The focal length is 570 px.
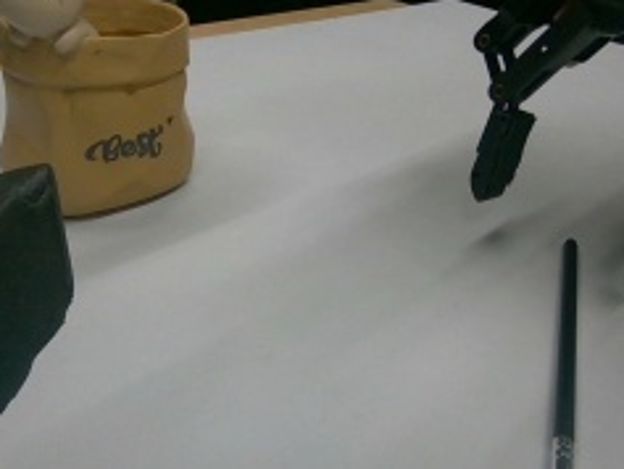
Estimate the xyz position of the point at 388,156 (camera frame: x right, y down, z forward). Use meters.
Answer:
(0.043, -0.044, 0.321)

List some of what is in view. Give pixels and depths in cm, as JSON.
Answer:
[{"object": "brush", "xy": [562, 375], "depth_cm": 18.9}, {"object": "pot", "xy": [96, 114], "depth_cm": 22.0}]

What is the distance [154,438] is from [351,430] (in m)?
0.056

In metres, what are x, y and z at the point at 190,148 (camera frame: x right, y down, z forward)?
(-0.058, -0.041, 0.269)

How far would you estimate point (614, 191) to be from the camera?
30.9cm

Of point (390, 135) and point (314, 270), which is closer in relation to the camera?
point (314, 270)

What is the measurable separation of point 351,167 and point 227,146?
0.069 meters

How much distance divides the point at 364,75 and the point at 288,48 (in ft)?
0.264

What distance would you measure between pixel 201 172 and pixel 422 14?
432 mm

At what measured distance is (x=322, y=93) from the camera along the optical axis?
15.61 inches

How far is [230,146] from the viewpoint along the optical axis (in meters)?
0.315

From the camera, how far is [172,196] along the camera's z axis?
0.876 ft

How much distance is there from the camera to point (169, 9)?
0.831 ft

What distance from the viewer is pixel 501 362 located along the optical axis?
7.74 inches

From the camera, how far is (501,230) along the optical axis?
0.874 ft

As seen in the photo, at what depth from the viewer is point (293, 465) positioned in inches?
6.24

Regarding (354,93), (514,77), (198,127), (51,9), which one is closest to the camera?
(51,9)

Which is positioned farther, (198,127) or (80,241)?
(198,127)
